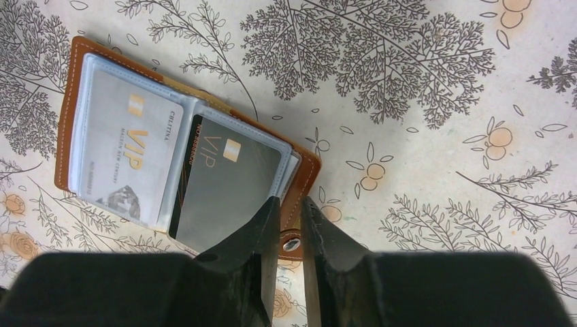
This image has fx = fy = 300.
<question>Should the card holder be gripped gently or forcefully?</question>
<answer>Gently</answer>
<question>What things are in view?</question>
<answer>An open brown card holder with VIP cards lies on a floral-patterned surface, with black gripper fingers at the bottom edge.</answer>
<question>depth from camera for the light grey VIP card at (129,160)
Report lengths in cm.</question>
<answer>That's 17.8 cm.</answer>
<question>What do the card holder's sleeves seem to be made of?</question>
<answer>They seem to be made of clear plastic.</answer>
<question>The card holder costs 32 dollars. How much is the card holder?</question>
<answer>32 dollars</answer>
